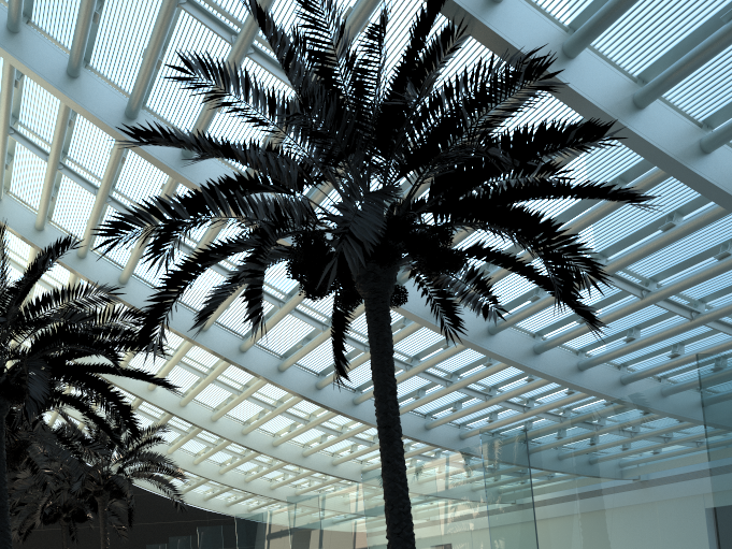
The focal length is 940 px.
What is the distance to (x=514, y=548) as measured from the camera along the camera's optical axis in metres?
8.42

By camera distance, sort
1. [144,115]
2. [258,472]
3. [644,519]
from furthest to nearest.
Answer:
[258,472] → [144,115] → [644,519]

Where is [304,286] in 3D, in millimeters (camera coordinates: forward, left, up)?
(9503, 606, -126)

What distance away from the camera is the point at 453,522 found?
10.0m

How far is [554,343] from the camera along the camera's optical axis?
1613cm

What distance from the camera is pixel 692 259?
1351 cm

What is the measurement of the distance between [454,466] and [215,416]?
662 inches

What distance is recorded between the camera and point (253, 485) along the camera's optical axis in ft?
106

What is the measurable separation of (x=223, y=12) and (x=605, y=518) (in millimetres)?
8161

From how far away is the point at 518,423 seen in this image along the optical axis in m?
22.0

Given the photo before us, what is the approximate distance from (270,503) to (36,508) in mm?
8618

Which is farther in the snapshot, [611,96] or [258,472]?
[258,472]

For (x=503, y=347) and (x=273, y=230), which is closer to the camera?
(x=273, y=230)

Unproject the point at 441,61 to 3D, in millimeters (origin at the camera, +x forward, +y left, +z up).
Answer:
(10110, -753, 2052)

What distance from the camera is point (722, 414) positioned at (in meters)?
6.17

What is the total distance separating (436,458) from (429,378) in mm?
8810

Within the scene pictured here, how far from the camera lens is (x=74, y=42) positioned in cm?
1408

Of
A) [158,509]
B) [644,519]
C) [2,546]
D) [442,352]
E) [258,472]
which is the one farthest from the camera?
[158,509]

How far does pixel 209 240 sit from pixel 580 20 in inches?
331

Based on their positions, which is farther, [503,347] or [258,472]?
[258,472]

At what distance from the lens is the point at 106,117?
584 inches

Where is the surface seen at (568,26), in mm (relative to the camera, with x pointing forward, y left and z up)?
(10685, -2119, 2517)

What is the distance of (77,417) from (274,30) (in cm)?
2467
